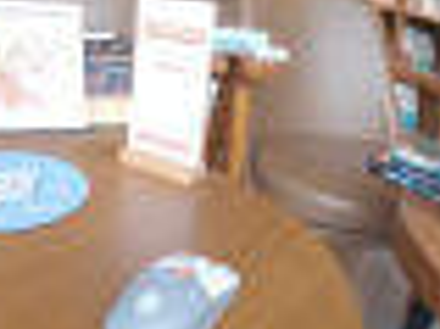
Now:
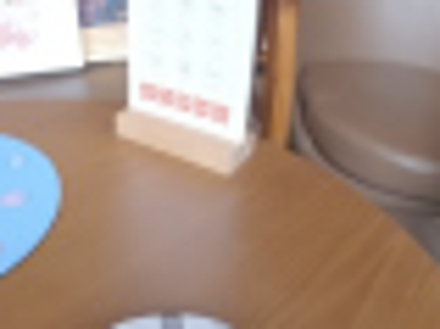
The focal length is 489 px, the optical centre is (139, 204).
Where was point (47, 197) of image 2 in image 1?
[82, 188]
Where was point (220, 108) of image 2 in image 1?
[185, 145]
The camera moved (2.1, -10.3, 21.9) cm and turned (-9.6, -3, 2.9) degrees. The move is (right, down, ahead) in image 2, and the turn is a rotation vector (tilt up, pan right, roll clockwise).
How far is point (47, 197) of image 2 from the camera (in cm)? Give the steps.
Same point in image 1: (82, 188)
Lens distortion: small
With the camera's turn undone = (82, 188) rotated by (9.6, 3, -2.9) degrees = (104, 107)
Disparity in y = 107 - 197 = -90 px
Pixels from centre = 107 - 204 = -97 px
Depth = (focal length · move down - pixels from centre · move ahead) / disparity = (489 · (-10.3) - (-97) · 21.9) / (-90) = (-5036.7 - (-2124.3)) / (-90) = -2912.4 / (-90) = 32.4 cm
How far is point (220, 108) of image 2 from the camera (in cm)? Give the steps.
Same point in image 1: (185, 145)
Lens distortion: small
With the camera's turn undone = (185, 145) rotated by (9.6, 3, -2.9) degrees = (208, 56)
Disparity in y = 56 - 108 = -52 px
Pixels from centre = 56 - 204 = -148 px
Depth = (focal length · move down - pixels from centre · move ahead) / disparity = (489 · (-10.3) - (-148) · 21.9) / (-52) = (-5036.7 - (-3241.2)) / (-52) = -1795.5 / (-52) = 34.5 cm
